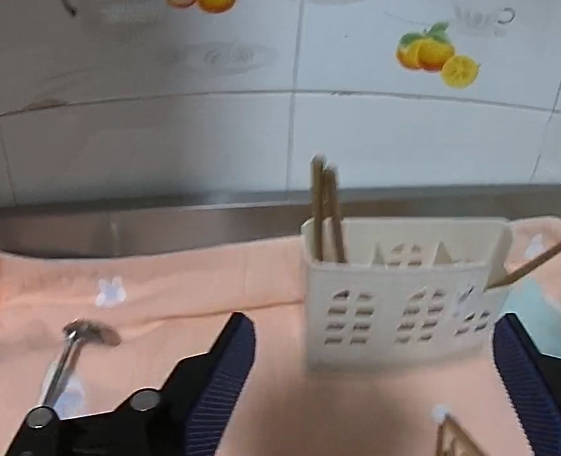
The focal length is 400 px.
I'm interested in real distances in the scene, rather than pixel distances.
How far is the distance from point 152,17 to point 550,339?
54.6 centimetres

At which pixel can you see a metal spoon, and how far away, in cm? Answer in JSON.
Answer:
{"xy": [64, 354], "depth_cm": 34.7}

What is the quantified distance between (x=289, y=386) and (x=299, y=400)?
0.018m

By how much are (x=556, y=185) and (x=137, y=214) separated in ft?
1.771

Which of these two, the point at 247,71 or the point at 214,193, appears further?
the point at 214,193

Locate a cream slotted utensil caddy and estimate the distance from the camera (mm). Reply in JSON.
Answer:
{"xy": [406, 293], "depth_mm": 299}

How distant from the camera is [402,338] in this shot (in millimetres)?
333

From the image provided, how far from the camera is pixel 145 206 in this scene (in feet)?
1.315

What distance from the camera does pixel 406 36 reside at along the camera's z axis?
34.5cm

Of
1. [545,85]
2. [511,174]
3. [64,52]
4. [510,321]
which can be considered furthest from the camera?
[511,174]

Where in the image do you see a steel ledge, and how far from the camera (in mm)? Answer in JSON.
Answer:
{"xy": [143, 212], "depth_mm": 398}

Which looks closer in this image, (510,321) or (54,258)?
(510,321)

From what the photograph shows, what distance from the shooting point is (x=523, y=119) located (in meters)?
0.407

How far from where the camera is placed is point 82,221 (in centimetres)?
39.4

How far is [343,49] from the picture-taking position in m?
0.350

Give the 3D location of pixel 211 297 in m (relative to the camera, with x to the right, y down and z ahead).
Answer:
(-0.076, 0.073, 0.423)

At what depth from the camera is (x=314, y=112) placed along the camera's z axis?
0.385 meters

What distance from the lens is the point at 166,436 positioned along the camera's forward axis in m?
0.077

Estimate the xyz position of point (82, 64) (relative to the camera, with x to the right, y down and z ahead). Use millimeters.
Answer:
(-198, -149, 328)

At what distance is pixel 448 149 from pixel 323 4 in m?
0.219

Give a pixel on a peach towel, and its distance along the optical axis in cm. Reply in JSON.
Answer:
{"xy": [267, 445], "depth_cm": 30.5}
